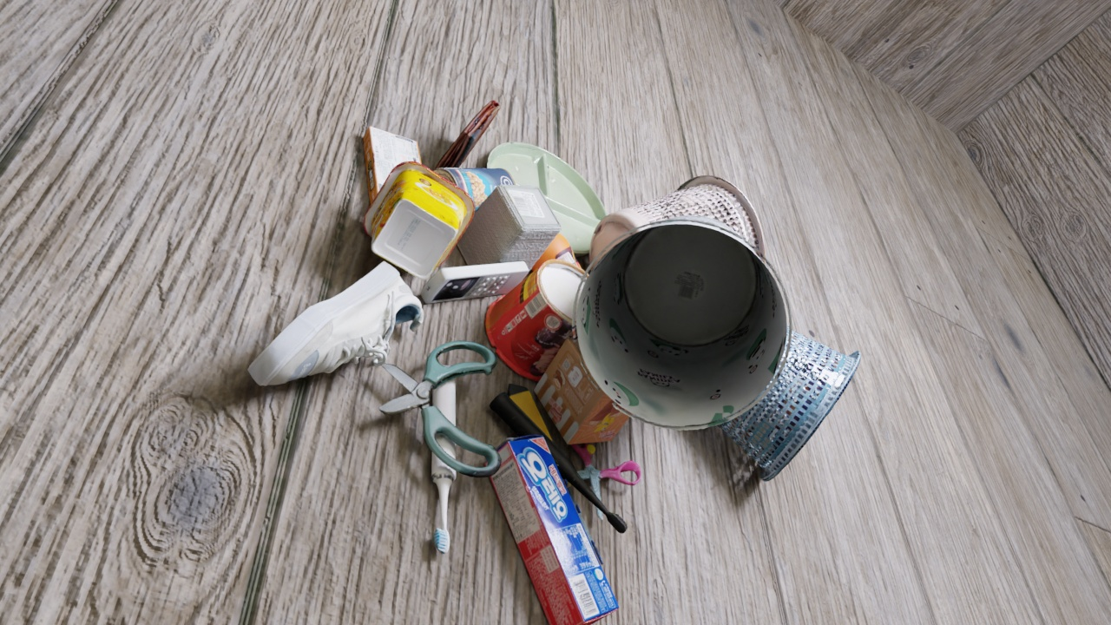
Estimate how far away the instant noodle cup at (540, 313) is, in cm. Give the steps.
Endpoints: (574, 264), (503, 362)
Actual size ≈ 15.6 cm
Size in the image = √((574 - 503)² + (362 - 264)²) = 121 px
Focal length ≈ 800 px
Distance from the camera = focal length · actual size / size in the image = 800 · 15.6 / 121 = 103.1 cm
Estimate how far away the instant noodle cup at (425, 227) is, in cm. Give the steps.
Endpoints: (442, 177), (389, 262)
Actual size ≈ 12.1 cm
Size in the image = √((442 - 389)² + (262 - 177)²) = 100 px
Distance from the camera = focal length · actual size / size in the image = 800 · 12.1 / 100 = 96.8 cm
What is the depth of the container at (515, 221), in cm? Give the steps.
Endpoints: (464, 233), (560, 232)
Actual size ≈ 13.0 cm
Size in the image = √((560 - 464)² + (233 - 232)²) = 96 px
Distance from the camera = focal length · actual size / size in the image = 800 · 13.0 / 96 = 108.3 cm
